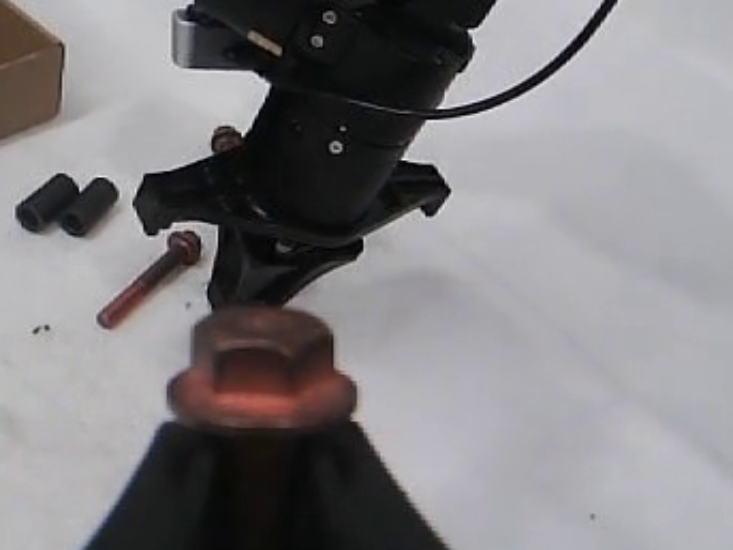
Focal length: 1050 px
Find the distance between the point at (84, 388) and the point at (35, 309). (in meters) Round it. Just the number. 0.05
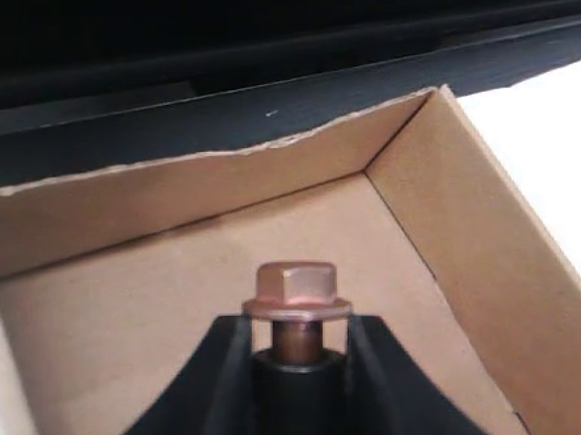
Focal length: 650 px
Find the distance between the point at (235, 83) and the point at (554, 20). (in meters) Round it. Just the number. 0.20
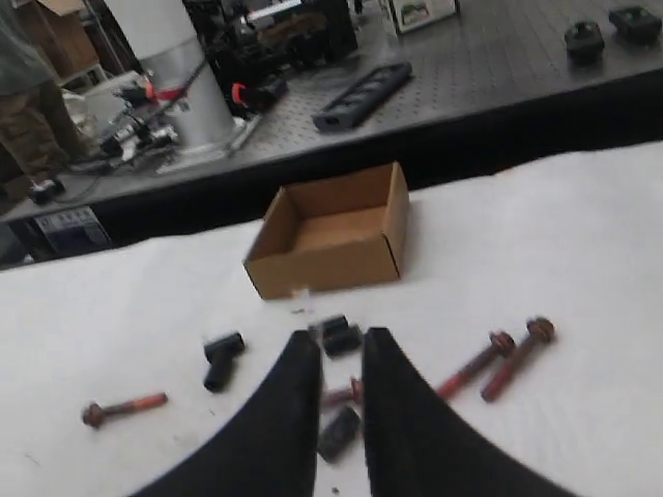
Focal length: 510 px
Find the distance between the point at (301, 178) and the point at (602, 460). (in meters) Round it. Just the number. 0.49
